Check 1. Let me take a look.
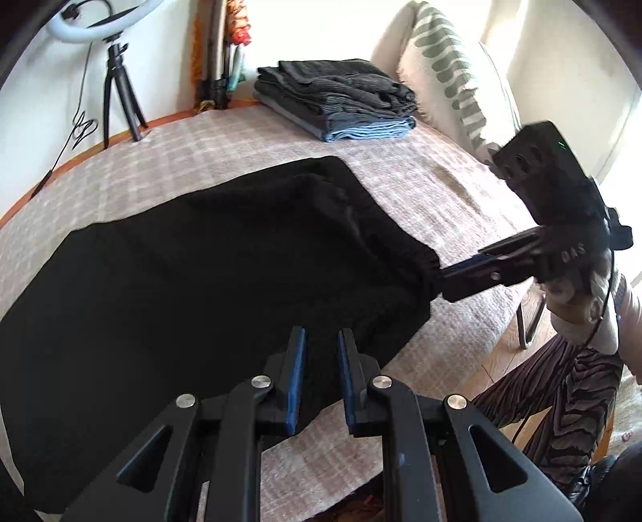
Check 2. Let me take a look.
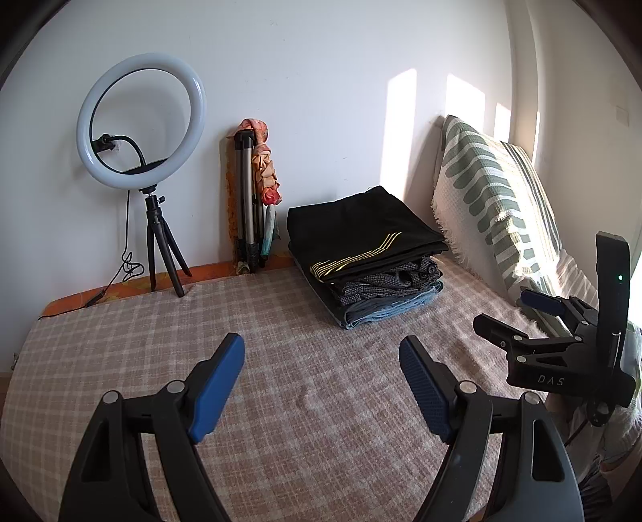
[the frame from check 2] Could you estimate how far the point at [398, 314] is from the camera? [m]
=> 0.434
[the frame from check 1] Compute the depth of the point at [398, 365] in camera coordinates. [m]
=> 0.169
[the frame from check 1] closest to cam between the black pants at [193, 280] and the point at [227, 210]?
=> black pants at [193, 280]
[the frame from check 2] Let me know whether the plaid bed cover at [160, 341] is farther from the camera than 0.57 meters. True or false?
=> false
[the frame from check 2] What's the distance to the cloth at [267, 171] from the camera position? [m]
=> 0.441
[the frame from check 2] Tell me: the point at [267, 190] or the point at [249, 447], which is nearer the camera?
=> point at [249, 447]
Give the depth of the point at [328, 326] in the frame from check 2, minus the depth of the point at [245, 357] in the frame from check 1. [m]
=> 0.257
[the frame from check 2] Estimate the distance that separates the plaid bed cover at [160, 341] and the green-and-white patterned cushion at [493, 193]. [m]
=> 0.811
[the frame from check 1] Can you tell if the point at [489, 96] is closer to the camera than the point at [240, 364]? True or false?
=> false
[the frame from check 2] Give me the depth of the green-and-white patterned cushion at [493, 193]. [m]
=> 0.512
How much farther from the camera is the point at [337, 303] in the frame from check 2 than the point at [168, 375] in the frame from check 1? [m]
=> 0.258
